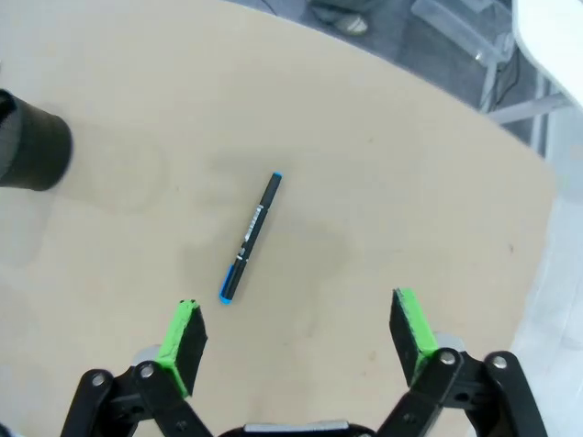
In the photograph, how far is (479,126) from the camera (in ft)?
1.15

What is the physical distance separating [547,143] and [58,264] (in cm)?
200.8

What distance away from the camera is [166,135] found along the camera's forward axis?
0.963 ft

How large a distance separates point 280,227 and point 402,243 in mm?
130

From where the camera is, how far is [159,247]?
29.6 centimetres

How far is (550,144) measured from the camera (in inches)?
53.47

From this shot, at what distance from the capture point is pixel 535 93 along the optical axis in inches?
57.24

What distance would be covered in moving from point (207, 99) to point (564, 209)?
1621 millimetres

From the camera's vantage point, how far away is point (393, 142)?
1.084ft

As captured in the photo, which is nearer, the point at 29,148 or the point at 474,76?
the point at 29,148

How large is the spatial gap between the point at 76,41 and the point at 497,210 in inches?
20.72

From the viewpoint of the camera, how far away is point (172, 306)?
29.9 cm

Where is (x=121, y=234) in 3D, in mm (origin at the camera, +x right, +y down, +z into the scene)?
(-162, 15, 289)

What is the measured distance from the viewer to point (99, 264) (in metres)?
0.29

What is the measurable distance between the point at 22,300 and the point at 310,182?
0.34 meters

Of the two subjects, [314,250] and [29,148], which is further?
[314,250]

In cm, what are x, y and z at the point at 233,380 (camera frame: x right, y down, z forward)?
(-6.0, 16.6, 31.1)

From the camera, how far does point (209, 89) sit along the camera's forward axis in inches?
11.74

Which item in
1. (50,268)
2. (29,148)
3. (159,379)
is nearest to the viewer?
(159,379)

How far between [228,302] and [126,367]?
13.6 centimetres

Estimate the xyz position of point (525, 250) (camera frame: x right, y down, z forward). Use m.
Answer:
(0.315, 0.041, 0.370)

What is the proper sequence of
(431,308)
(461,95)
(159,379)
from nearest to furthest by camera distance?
1. (159,379)
2. (431,308)
3. (461,95)

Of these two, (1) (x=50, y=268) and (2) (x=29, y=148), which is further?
(1) (x=50, y=268)
